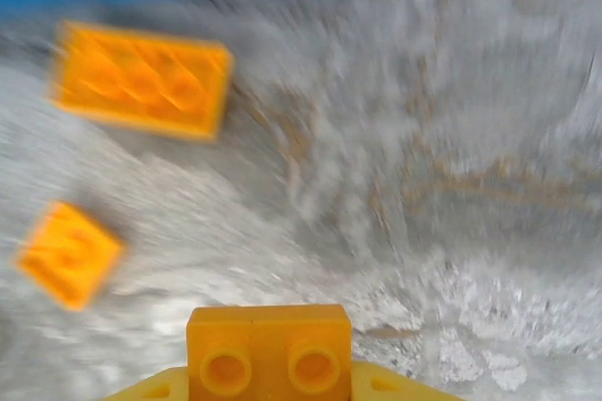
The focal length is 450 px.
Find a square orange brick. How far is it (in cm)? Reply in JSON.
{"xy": [70, 255], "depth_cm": 17.5}
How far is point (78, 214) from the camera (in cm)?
17.5
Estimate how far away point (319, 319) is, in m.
0.082
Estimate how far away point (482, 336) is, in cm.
16.2
